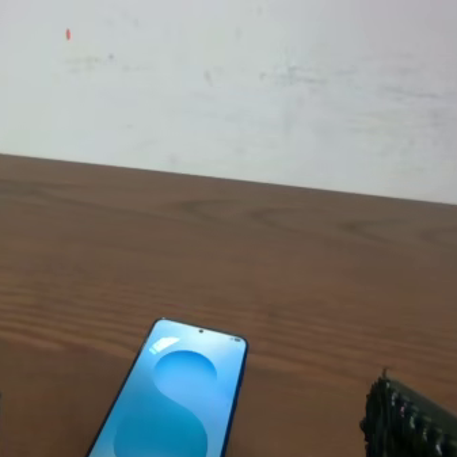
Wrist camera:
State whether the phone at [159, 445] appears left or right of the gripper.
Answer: Left
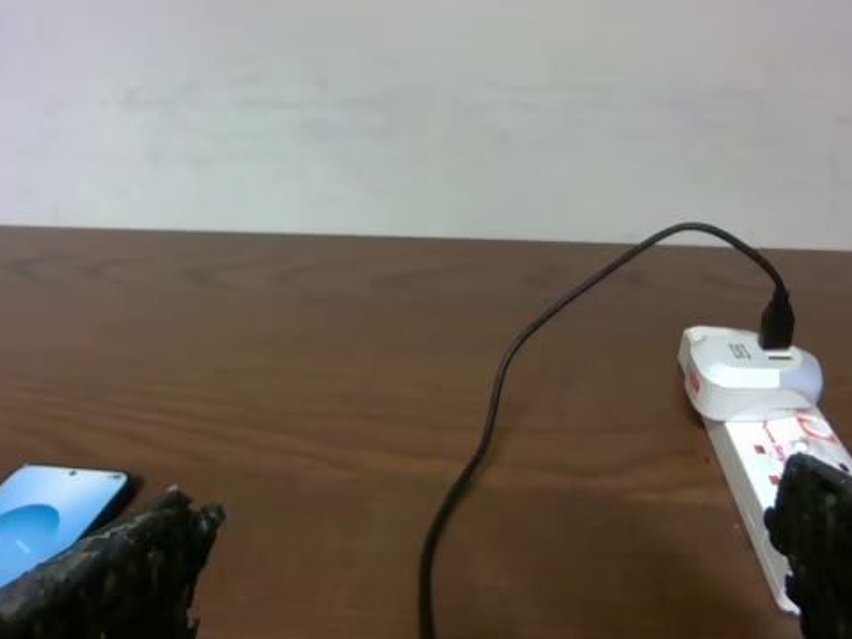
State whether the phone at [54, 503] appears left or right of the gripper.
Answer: Left
